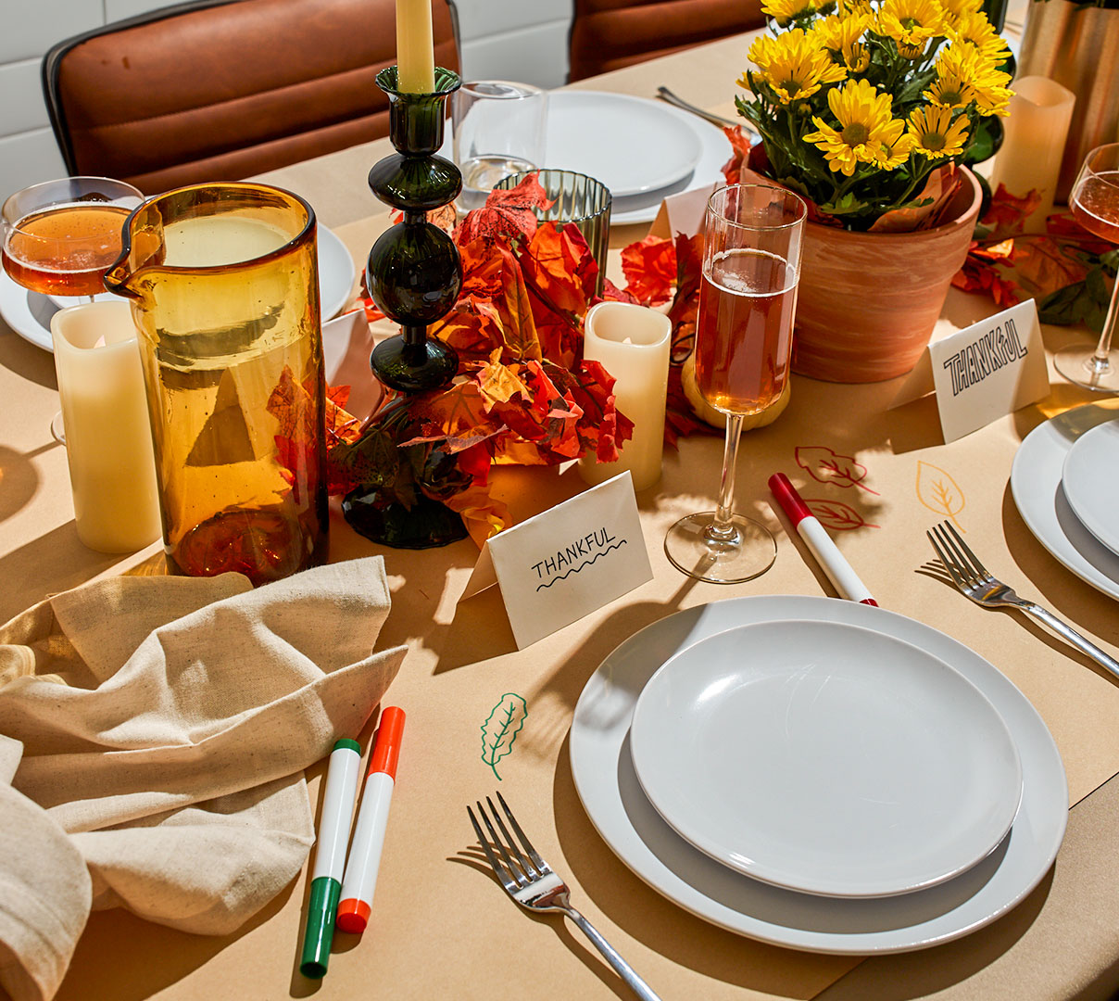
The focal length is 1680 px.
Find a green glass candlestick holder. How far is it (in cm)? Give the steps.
Position in the image: (415, 241)
Endpoints: (413, 391), (437, 66)
Span in the image = sqrt((437 - 413)^2 + (391 - 66)^2) = 326 px
Actual span ≈ 18.2 cm
Depth = focal length * actual span / span in the image = 1680 * 18.2 / 326 = 93.8 cm
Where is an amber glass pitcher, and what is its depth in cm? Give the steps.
Position in the image: (232, 375)
Endpoints: (209, 183), (253, 580)
Span in the image = sqrt((253 - 209)^2 + (580 - 183)^2) = 399 px
Actual span ≈ 21.6 cm
Depth = focal length * actual span / span in the image = 1680 * 21.6 / 399 = 90.9 cm
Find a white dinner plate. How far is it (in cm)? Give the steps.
Position in the image: (785, 905)
Endpoints: (570, 741), (1053, 857)
Span in the image = sqrt((1053 - 570)^2 + (857 - 741)^2) = 497 px
Actual span ≈ 24.8 cm
Depth = focal length * actual span / span in the image = 1680 * 24.8 / 497 = 83.8 cm
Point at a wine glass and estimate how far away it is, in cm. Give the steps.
Position in the image: (742, 360)
Endpoints: (715, 581), (759, 184)
Span in the image = sqrt((759 - 715)^2 + (581 - 184)^2) = 399 px
Actual span ≈ 22.9 cm
Depth = focal length * actual span / span in the image = 1680 * 22.9 / 399 = 96.4 cm
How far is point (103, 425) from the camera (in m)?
0.953
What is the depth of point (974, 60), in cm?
103.8
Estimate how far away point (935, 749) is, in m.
0.875
